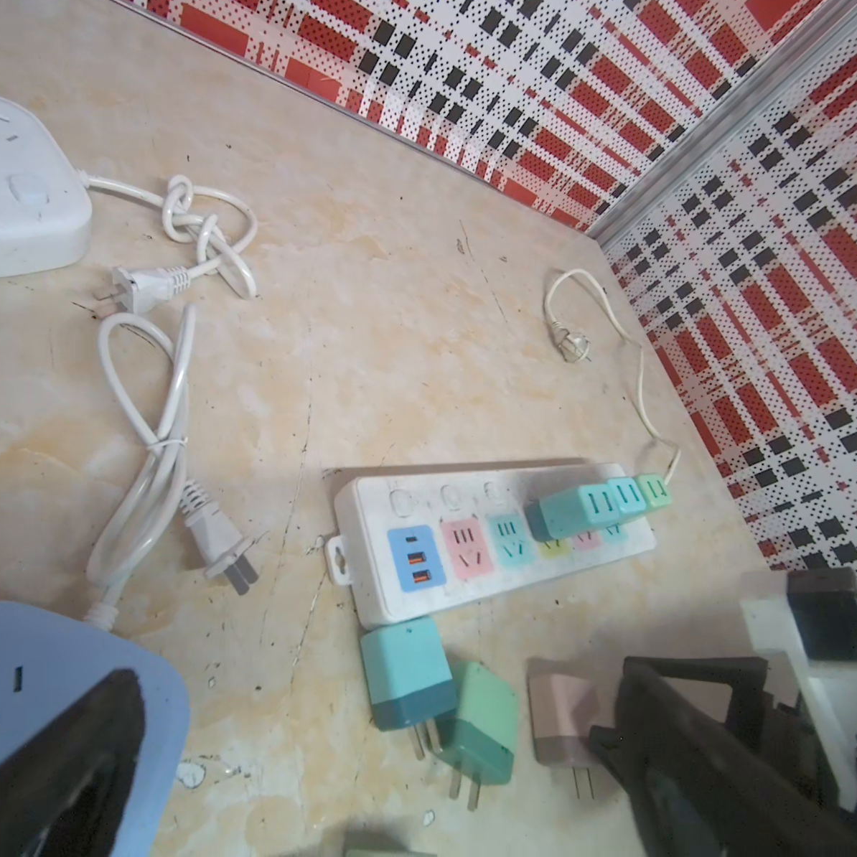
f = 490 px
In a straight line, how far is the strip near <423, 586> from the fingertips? 19cm
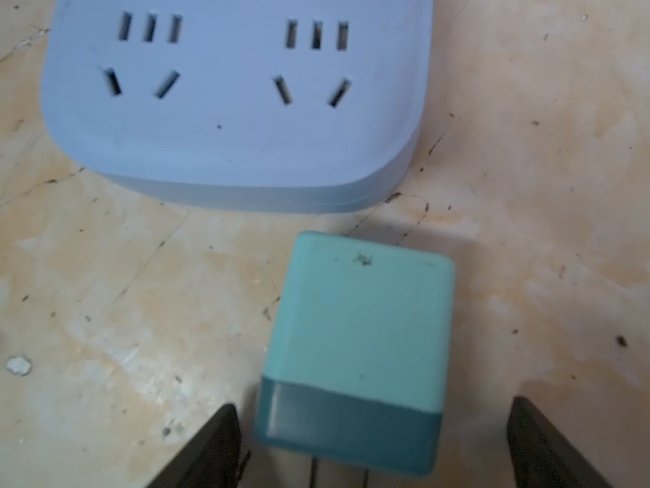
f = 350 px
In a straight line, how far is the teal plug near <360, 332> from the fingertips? 3cm
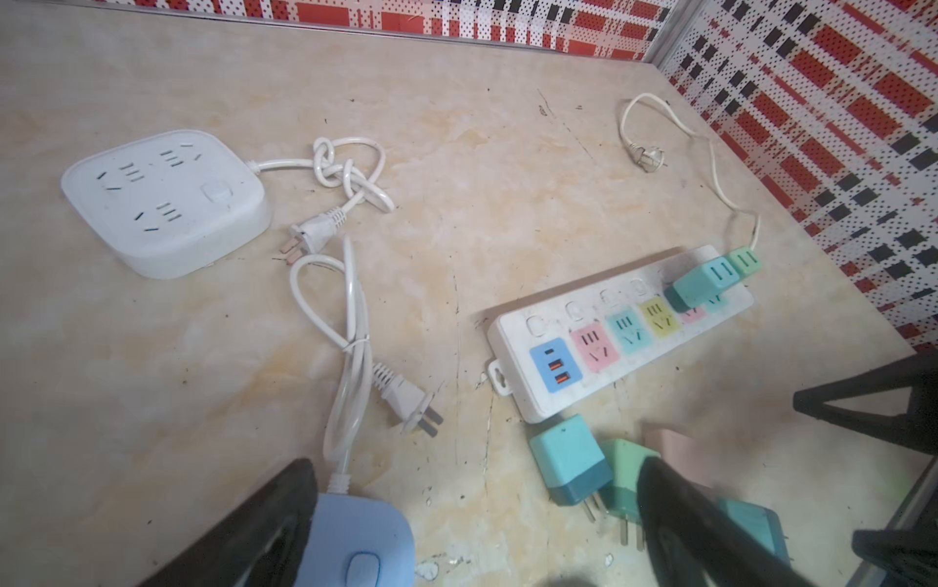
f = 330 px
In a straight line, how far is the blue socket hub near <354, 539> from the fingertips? 12cm
